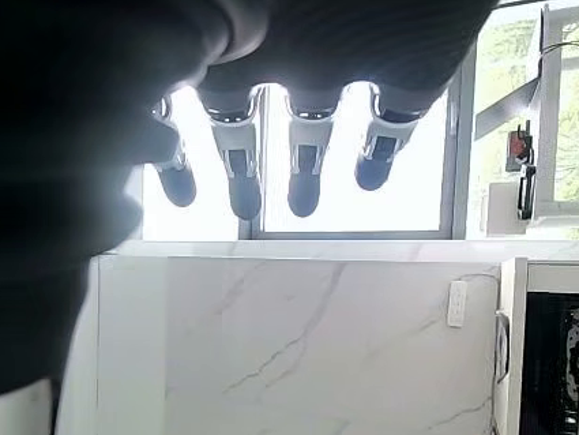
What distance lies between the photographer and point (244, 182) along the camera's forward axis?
0.161 meters

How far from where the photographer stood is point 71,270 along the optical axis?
0.060 metres

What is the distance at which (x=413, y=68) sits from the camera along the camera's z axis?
92 mm

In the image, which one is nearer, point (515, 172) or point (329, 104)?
point (329, 104)

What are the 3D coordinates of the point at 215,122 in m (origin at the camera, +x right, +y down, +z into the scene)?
(-0.023, -0.029, 0.137)

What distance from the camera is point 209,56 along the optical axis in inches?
2.75

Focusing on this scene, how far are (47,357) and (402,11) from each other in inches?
3.05

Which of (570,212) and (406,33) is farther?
(570,212)

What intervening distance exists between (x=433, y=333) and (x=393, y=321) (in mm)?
179

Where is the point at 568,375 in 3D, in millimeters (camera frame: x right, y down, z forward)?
(833, 474, 1279)

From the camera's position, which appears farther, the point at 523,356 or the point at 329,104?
the point at 523,356

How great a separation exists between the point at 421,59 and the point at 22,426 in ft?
0.307

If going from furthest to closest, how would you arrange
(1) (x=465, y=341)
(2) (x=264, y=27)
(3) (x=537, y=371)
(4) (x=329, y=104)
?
(1) (x=465, y=341) > (3) (x=537, y=371) > (4) (x=329, y=104) > (2) (x=264, y=27)

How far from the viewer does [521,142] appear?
1.665 metres

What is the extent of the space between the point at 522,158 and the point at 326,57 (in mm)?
1707

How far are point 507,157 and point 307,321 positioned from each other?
1100 mm

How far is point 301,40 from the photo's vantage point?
8.1 centimetres

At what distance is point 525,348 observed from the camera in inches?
52.67

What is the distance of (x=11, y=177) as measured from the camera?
2.02 inches

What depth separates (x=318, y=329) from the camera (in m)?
2.055

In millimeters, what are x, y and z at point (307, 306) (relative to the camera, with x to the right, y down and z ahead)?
(89, 442, 2090)

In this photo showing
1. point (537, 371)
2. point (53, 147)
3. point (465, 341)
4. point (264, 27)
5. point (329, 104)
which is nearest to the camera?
point (53, 147)

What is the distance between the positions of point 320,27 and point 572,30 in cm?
180.0
